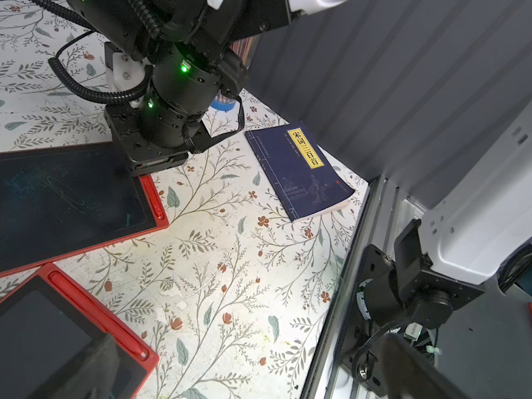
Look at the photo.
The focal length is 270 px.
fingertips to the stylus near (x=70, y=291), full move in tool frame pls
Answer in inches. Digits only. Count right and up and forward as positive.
[-6.7, -4.4, 5.2]

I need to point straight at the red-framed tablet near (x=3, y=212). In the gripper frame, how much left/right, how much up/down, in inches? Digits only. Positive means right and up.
[-10.0, -2.3]

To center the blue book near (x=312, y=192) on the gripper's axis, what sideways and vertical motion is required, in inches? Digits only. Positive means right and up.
[4.4, -4.8]

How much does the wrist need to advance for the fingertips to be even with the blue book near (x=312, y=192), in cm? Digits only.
34.9

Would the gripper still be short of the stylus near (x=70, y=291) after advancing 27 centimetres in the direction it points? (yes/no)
no

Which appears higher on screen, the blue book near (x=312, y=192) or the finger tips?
the blue book near (x=312, y=192)

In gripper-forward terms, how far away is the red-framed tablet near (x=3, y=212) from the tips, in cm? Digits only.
18.1

